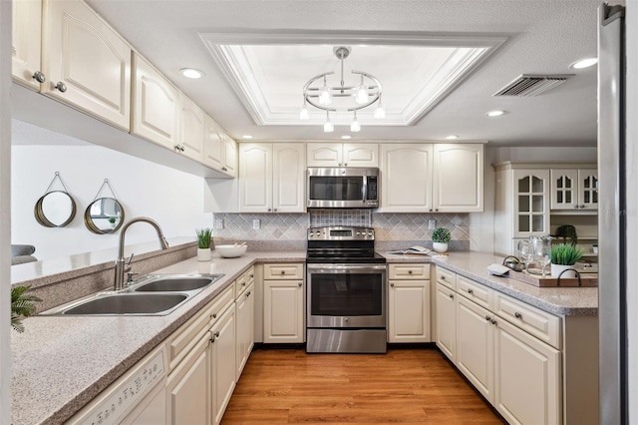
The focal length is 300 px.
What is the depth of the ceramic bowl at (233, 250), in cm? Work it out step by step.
Opposite edges: (215, 250), (247, 249)
Physical size ~ 29.5 cm
Size in pixels = sqrt((247 - 215)**2 + (250 - 249)**2) = 32 px
Depth = focal length * physical size / size in pixels = 300 * 29.5 / 32 = 276.6 cm
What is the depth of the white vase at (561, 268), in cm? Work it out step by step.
Opposite edges: (550, 271), (575, 272)
Physical size ~ 13.9 cm
Size in pixels = sqrt((575 - 550)**2 + (272 - 271)**2) = 25 px
Depth = focal length * physical size / size in pixels = 300 * 13.9 / 25 = 166.8 cm
